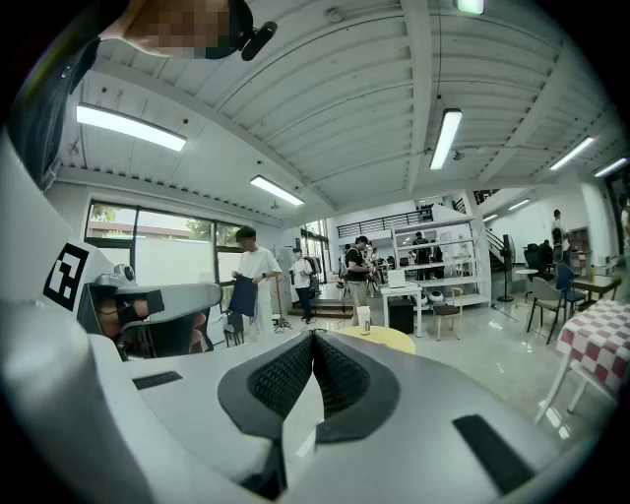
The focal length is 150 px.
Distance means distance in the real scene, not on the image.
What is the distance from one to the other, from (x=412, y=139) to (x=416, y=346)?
2.926 metres

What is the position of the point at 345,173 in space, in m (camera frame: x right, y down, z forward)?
(0.571, -1.575, 2.553)

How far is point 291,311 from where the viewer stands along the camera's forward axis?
398.8cm

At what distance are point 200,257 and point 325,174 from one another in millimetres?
3092

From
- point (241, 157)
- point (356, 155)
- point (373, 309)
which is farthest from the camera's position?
point (373, 309)

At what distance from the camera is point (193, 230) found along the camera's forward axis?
262.2 centimetres

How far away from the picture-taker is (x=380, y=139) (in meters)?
1.676

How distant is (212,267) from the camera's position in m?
2.934

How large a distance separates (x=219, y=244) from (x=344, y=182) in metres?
3.127

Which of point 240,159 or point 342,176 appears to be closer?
point 240,159

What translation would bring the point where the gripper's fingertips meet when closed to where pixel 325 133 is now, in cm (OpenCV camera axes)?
(14.2, -164.9, 147.3)

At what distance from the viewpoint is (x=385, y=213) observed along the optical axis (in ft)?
21.310

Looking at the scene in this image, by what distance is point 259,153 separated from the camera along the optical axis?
1588 mm

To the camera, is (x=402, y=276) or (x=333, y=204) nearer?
(x=402, y=276)

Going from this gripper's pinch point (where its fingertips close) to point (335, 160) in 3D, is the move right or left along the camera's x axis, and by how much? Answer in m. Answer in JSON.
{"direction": "right", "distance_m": 0.340}

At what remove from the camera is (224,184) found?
2300mm

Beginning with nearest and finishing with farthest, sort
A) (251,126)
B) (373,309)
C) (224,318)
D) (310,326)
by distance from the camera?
(251,126), (224,318), (310,326), (373,309)

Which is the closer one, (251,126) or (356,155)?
(251,126)

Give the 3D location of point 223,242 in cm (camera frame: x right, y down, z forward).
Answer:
(-218.9, -34.0, 322.1)

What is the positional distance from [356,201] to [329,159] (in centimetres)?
186.5

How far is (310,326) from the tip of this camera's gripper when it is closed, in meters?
3.215

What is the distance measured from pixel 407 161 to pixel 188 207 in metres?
4.217

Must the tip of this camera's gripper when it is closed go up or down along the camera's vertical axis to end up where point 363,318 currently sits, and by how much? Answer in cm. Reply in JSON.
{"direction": "down", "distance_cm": 36.8}

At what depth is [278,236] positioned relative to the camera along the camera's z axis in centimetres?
458.3

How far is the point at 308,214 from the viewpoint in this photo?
427.0 centimetres

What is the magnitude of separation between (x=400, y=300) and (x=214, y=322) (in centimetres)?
329.2

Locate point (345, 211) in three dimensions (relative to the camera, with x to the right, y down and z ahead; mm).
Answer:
(832, -1259, 3929)
